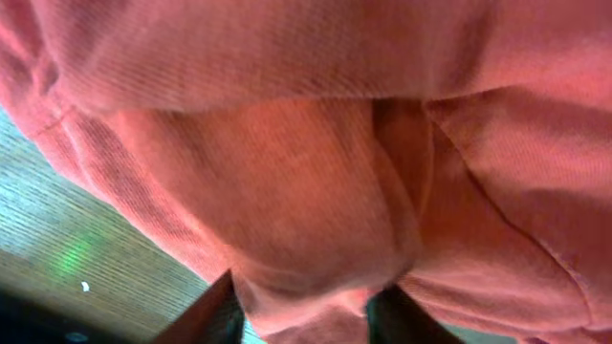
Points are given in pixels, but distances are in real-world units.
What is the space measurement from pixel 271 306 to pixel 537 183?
0.07 m

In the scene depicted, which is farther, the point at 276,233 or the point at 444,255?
the point at 444,255

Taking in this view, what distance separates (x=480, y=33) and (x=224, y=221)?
0.06 metres

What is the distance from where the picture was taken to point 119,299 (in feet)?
0.43

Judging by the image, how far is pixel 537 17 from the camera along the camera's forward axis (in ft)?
0.20

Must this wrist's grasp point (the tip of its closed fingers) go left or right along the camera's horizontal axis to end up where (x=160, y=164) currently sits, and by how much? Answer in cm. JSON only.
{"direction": "left", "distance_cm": 2.3}

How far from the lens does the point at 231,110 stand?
0.154 feet

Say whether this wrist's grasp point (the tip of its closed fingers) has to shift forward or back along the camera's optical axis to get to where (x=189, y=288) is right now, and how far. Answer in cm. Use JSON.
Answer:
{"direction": "forward", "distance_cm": 3.2}

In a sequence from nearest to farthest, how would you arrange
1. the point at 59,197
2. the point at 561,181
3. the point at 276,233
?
the point at 276,233 → the point at 561,181 → the point at 59,197

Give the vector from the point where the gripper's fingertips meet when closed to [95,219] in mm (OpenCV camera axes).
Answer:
(-75, -17, 15)

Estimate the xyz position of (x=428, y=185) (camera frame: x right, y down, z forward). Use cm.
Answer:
(2.9, 0.3, 7.5)

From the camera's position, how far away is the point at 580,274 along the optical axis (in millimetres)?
86

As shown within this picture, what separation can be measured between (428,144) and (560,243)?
5.0 cm

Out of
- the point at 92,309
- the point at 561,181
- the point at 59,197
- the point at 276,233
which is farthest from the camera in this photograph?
the point at 92,309

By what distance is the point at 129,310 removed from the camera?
13.6cm

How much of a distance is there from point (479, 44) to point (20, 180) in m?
0.14

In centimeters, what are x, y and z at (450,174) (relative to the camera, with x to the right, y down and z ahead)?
(3.7, 0.0, 7.9)

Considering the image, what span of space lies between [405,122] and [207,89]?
4.1 cm

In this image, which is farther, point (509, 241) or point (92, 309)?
point (92, 309)

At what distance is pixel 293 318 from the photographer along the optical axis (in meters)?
0.08

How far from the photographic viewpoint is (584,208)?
0.08 metres

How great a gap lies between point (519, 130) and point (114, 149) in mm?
99

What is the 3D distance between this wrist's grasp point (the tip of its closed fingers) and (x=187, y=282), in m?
0.06

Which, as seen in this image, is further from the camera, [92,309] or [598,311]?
[92,309]

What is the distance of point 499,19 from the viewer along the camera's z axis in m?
0.06

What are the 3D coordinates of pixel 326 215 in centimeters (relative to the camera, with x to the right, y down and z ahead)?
(0.3, 0.7, 5.2)

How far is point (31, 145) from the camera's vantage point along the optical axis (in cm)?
9.6
